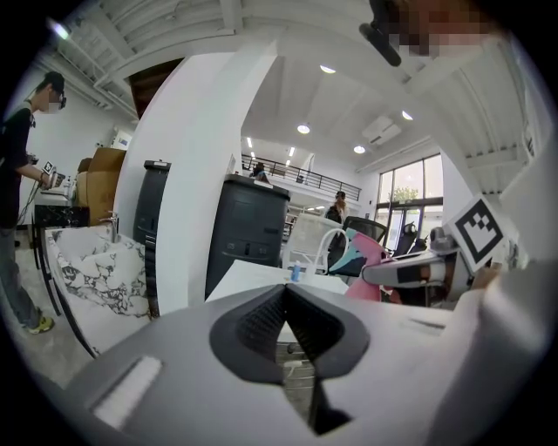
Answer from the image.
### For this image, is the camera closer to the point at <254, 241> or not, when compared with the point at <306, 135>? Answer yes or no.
yes

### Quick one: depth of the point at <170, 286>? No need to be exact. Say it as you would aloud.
five hundred thirty-four millimetres

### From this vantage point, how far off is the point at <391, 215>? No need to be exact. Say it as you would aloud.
four thousand nine hundred sixty-seven millimetres

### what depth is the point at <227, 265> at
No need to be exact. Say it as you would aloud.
eight hundred forty-seven millimetres

